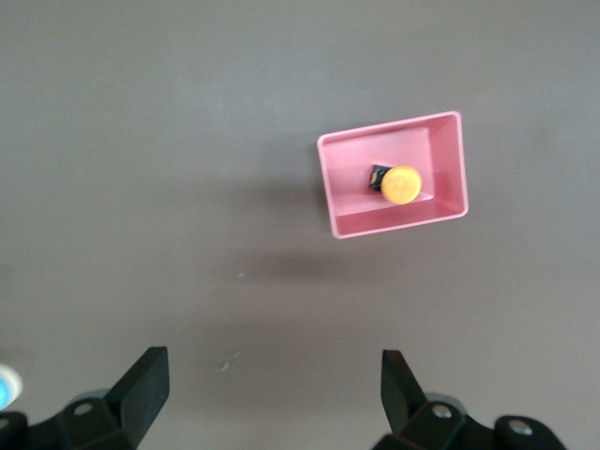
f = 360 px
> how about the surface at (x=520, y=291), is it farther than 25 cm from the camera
Yes.
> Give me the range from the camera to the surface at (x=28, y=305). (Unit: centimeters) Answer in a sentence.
The distance from the camera to the surface at (x=28, y=305) is 46.9 cm.
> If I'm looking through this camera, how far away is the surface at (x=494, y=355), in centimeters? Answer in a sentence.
The surface at (x=494, y=355) has a depth from the camera of 49.8 cm.
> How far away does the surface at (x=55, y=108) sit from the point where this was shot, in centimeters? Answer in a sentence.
The picture puts the surface at (x=55, y=108) at a depth of 41.7 cm.
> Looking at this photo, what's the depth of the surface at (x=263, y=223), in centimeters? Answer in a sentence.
From the viewpoint of this photo, the surface at (x=263, y=223) is 45.2 cm away.
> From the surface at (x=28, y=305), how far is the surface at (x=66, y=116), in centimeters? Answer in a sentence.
Taking depth into account, the surface at (x=28, y=305) and the surface at (x=66, y=116) are 25.0 cm apart.
